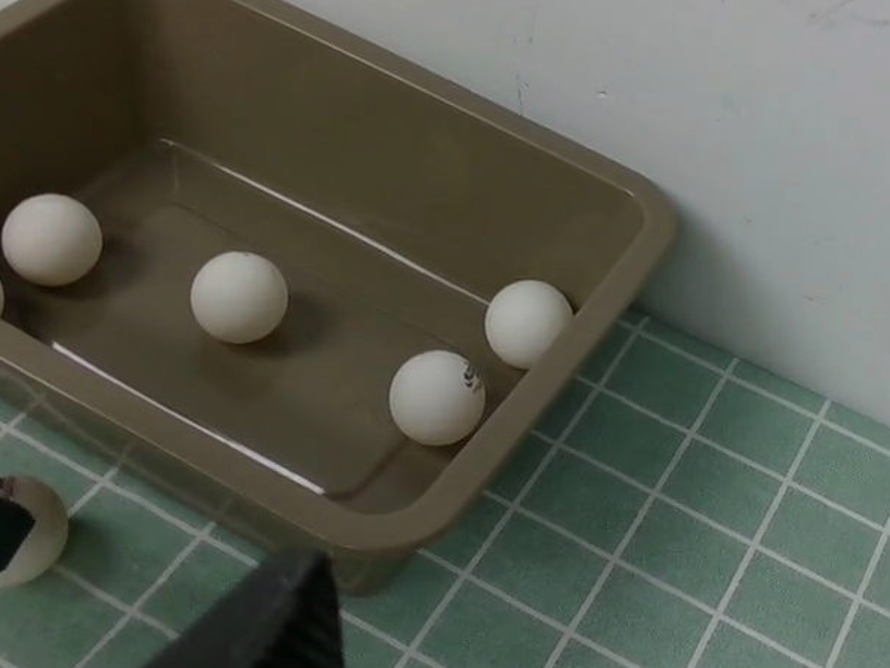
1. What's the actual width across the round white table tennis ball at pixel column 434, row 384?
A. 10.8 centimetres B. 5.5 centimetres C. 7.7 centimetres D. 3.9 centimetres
D.
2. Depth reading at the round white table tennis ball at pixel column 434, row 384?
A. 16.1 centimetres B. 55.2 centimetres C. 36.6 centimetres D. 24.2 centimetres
B.
